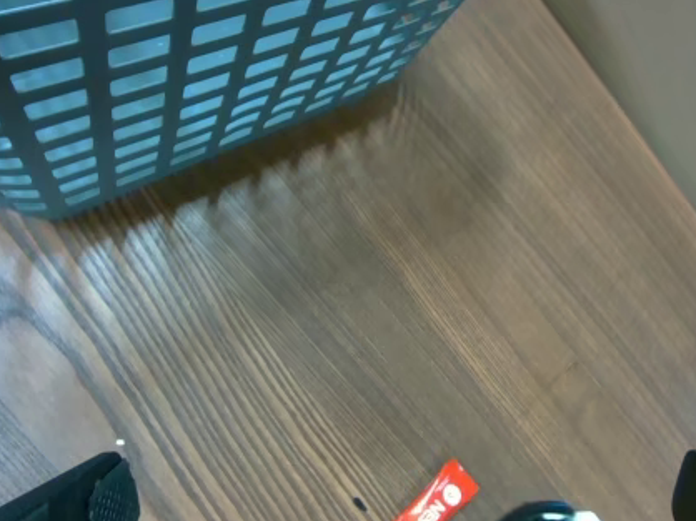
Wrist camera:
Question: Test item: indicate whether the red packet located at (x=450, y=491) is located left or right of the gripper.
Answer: right

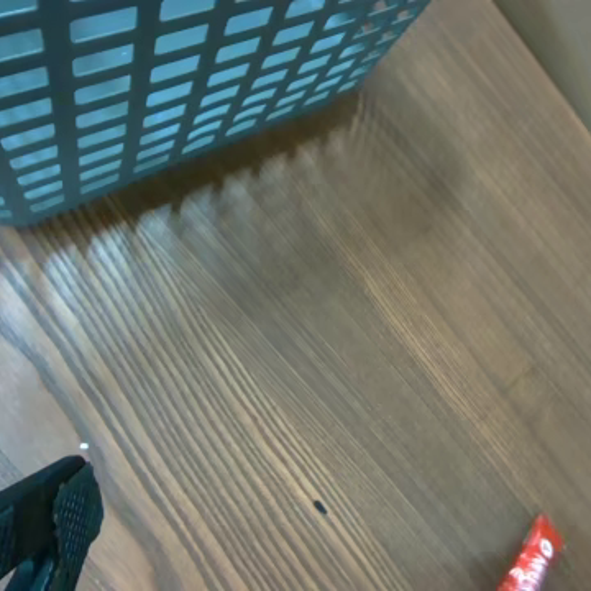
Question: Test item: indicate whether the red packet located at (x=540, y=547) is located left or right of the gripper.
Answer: right

